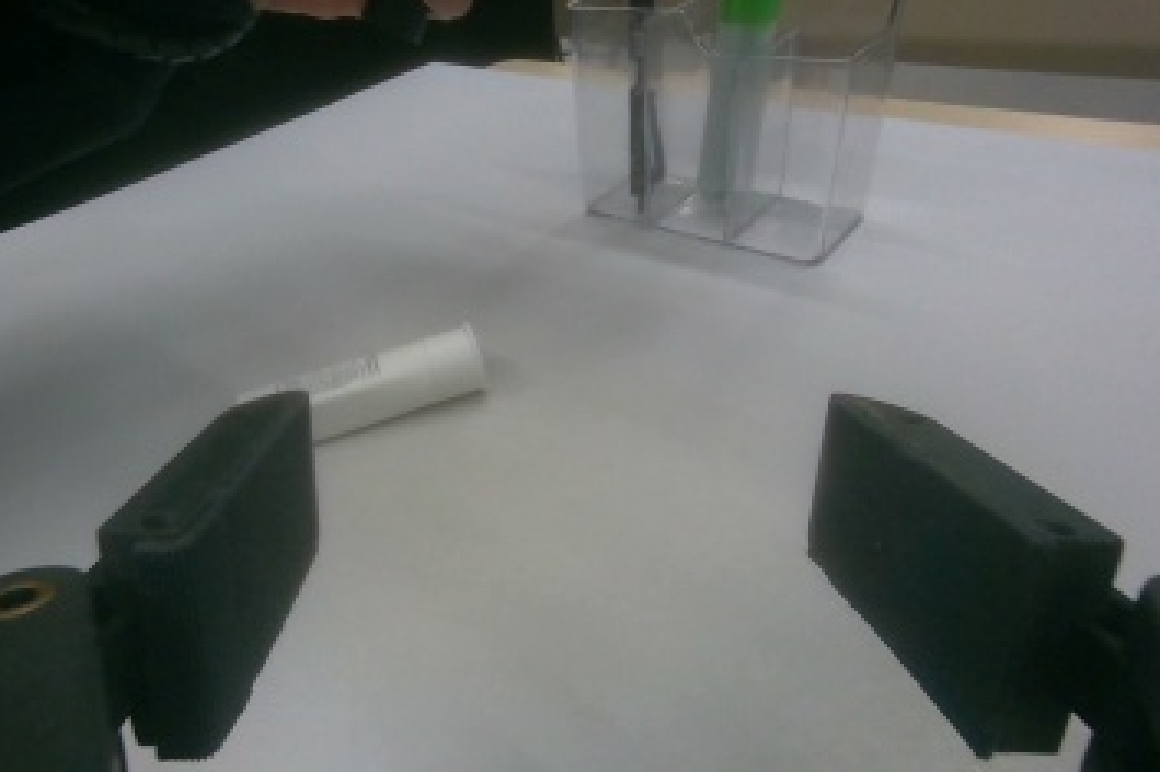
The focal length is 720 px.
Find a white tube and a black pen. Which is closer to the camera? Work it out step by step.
White tube: at (379, 382), depth ≈ 25.3 cm
Black pen: at (642, 103), depth ≈ 32.1 cm
Compare the depths: 25.3 < 32.1
Closer to the camera: white tube
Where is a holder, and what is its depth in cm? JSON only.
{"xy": [741, 202], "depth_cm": 31.7}
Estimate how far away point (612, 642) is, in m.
0.18
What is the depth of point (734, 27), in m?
0.30
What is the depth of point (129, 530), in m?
0.07
